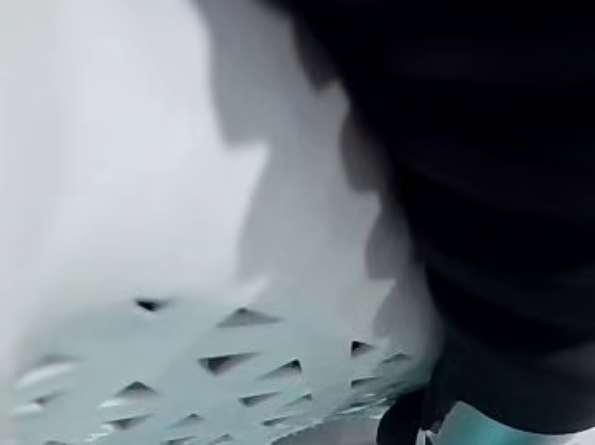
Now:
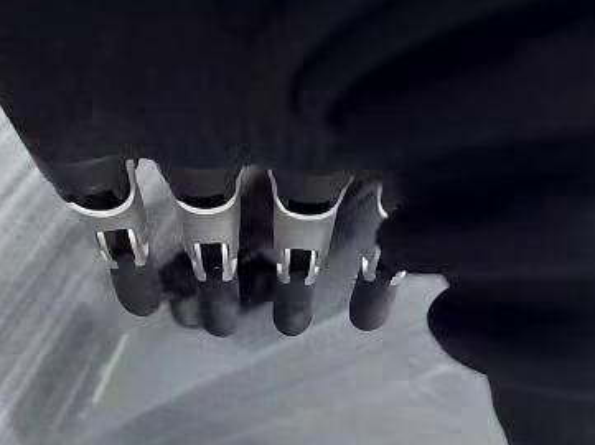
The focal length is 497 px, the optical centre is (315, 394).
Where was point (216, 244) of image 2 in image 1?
moved
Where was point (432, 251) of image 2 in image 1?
on the gripper
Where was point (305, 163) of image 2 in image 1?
on the gripper
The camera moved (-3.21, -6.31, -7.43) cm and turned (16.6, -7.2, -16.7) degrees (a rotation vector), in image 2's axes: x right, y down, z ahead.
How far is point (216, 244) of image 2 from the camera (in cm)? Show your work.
Match in image 1: it moved, so can't triangulate
Estimated depth ≈ 15.4 cm
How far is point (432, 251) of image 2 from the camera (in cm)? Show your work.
Match in image 1: it moves with the camera, so can't triangulate
Estimated depth ≈ 6.2 cm
